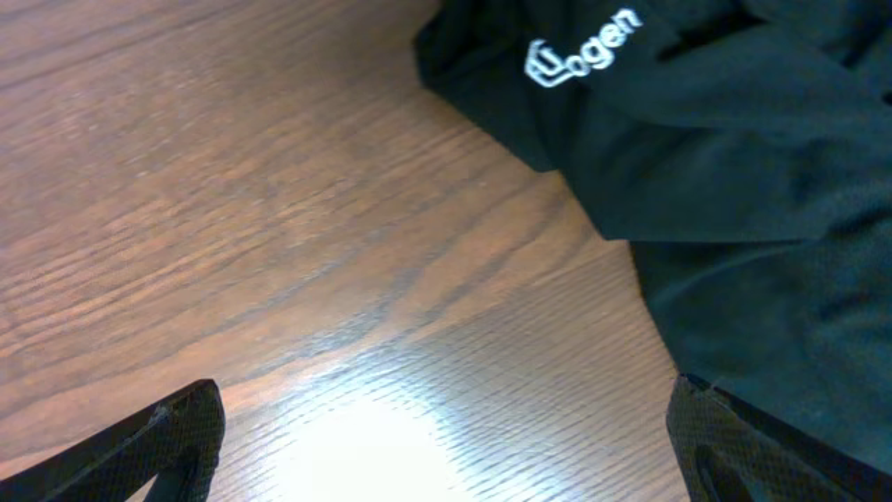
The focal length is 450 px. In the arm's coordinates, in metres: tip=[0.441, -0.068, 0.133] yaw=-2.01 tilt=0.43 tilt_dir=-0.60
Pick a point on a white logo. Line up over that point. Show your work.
White logo: at (549, 70)
Where the gripper would land: (423, 312)
Gap right in the picture ≈ 0.055 m
Gap up in the picture ≈ 0.113 m
Picture right, in the arm's axes = (cos(yaw), sin(yaw)) = (cos(-2.01), sin(-2.01)) = (-0.425, -0.905)
Picture up, in the arm's axes = (-sin(yaw), cos(yaw)) = (0.905, -0.425)
Move = gap right × picture right + gap up × picture up = 0.055 × (-0.425, -0.905) + 0.113 × (0.905, -0.425) = (0.079, -0.098) m
Goal = tip + move = (0.441, -0.068) + (0.079, -0.098) = (0.520, -0.166) m
Length of the move = √(0.079² + (-0.098)²) = 0.126 m
Lined up to begin with (within 0.02 m)? 0.126 ≥ 0.02, so no
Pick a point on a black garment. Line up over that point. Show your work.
Black garment: at (714, 140)
Where the gripper would land: (423, 312)
Gap right in the picture ≈ 0.133 m
Gap up in the picture ≈ 0.084 m
Picture right, in the arm's axes = (cos(yaw), sin(yaw)) = (cos(-2.01), sin(-2.01)) = (-0.425, -0.905)
Picture up, in the arm's axes = (-sin(yaw), cos(yaw)) = (0.905, -0.425)
Move = gap right × picture right + gap up × picture up = 0.133 × (-0.425, -0.905) + 0.084 × (0.905, -0.425) = (0.019, -0.156) m
Goal = tip + move = (0.441, -0.068) + (0.019, -0.156) = (0.460, -0.224) m
Length of the move = √(0.019² + (-0.156)²) = 0.157 m
Lined up to begin with (within 0.02 m)? 0.157 ≥ 0.02, so no
